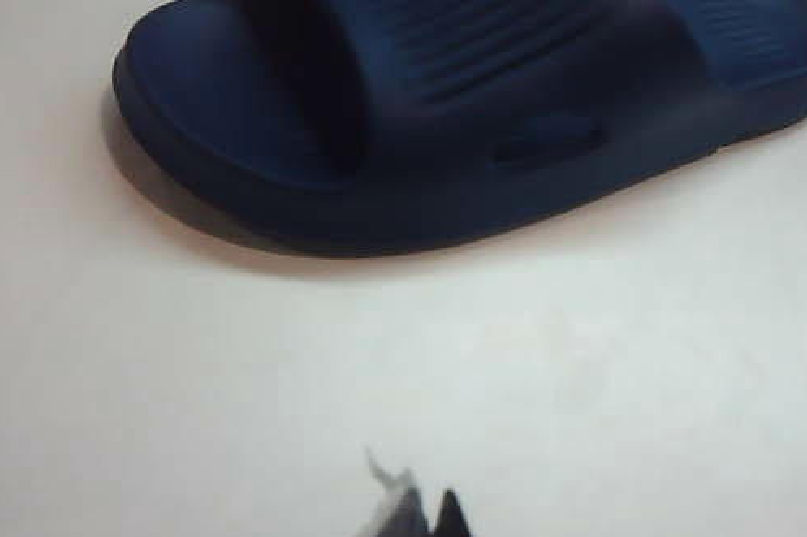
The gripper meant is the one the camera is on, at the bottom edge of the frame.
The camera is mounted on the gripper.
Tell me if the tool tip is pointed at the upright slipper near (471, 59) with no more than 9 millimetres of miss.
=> No
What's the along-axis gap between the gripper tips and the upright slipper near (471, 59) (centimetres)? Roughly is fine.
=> 13
